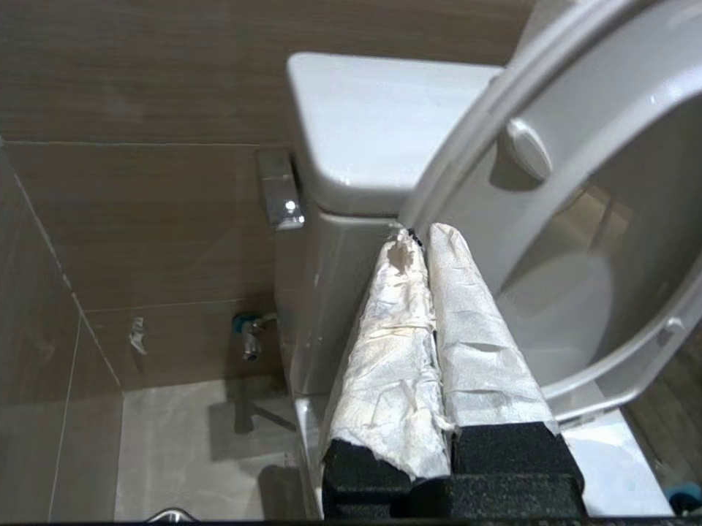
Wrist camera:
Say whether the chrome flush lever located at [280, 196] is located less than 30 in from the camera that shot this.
yes
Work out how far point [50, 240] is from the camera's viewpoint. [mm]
617
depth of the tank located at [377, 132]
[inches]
13.2
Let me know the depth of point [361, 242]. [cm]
31.3
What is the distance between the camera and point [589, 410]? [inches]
19.8
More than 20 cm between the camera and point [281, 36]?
yes
